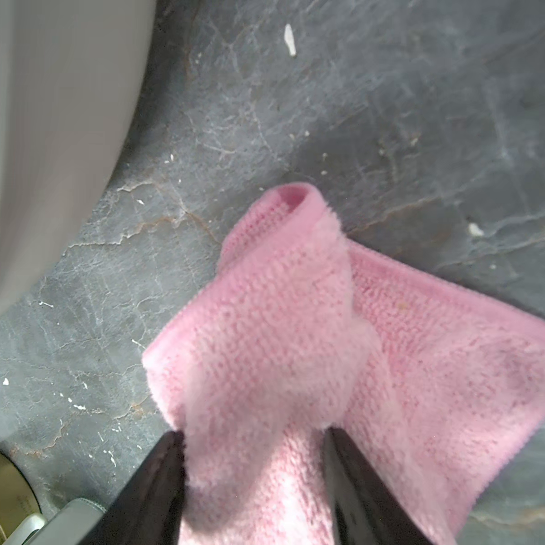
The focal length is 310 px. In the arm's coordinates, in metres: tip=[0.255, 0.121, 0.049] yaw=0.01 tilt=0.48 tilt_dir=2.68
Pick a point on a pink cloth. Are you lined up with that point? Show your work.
Pink cloth: pixel (428, 415)
Spot straight below the gripper: (256, 445)
Offset right in the image ≈ 0.049 m
Offset up in the image ≈ 0.004 m
Image right, in the arm's axes = (cos(yaw), sin(yaw)) = (cos(0.01), sin(0.01)) = (1.000, 0.010)
Image up, in the arm's axes = (-sin(yaw), cos(yaw)) = (-0.010, 1.000)
Move = offset right × image right + offset up × image up = 0.049 × (1.000, 0.010) + 0.004 × (-0.010, 1.000) = (0.049, 0.004) m
Target = tip + move = (0.255, 0.121) + (0.049, 0.004) = (0.304, 0.125) m
Distance to move = √(0.049² + 0.004²) = 0.049 m
Lined up (within 0.02 m)? 0.049 ≥ 0.02, so no
